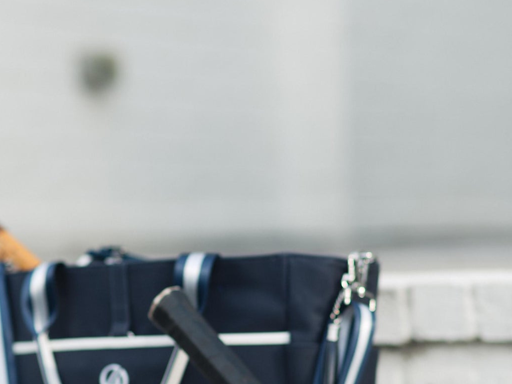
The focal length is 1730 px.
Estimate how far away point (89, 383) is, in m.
1.843
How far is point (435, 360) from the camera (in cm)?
210.8
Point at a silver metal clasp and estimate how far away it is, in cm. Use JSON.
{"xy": [354, 284], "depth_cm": 177.8}
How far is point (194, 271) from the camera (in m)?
1.747
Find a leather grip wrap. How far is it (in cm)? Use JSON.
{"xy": [205, 348], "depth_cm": 162.7}
